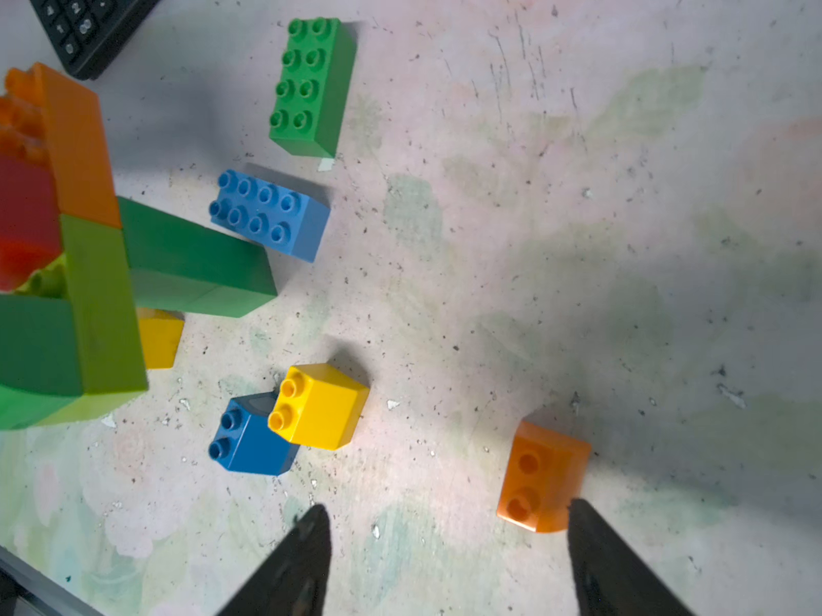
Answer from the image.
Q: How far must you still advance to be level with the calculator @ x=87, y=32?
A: 10.3 in in the pointing direction.
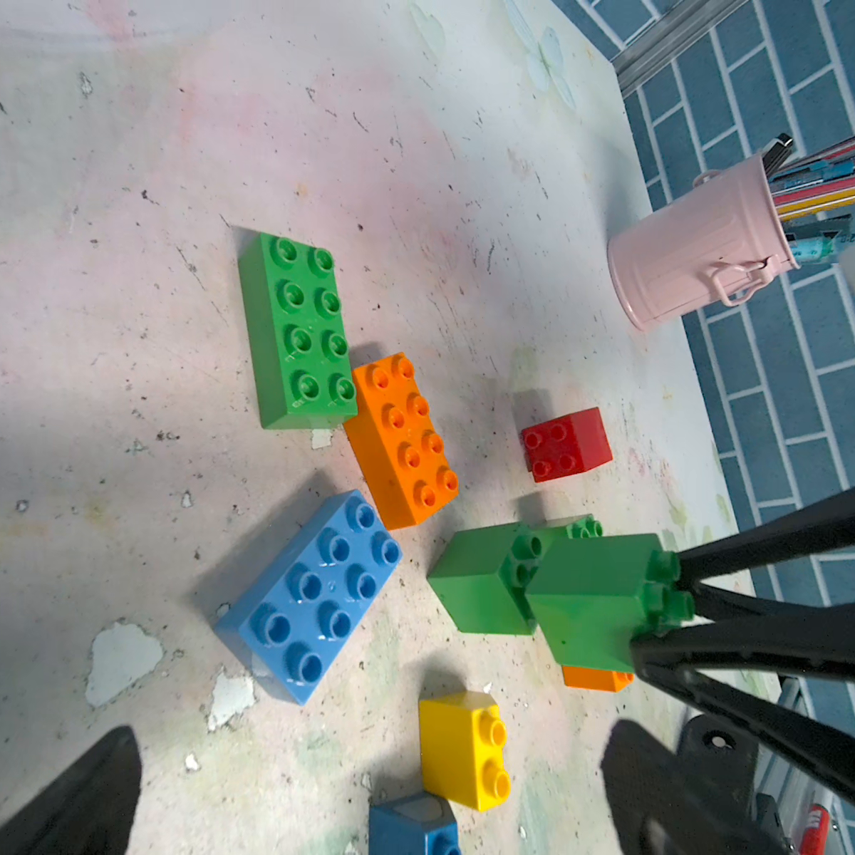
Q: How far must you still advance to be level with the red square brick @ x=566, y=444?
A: 7.2 in in the pointing direction.
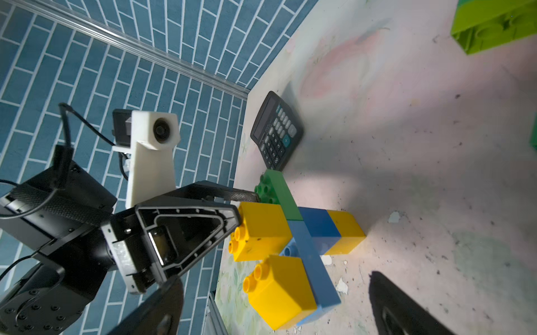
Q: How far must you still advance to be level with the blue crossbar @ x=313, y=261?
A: 1.5 in in the pointing direction.
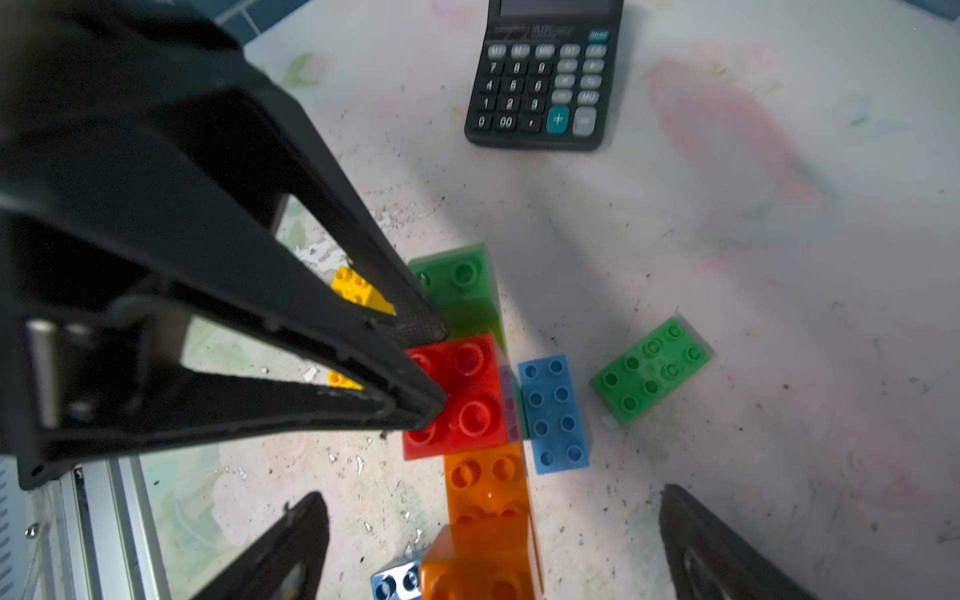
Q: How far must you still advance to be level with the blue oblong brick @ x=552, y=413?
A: 3.8 in in the pointing direction.
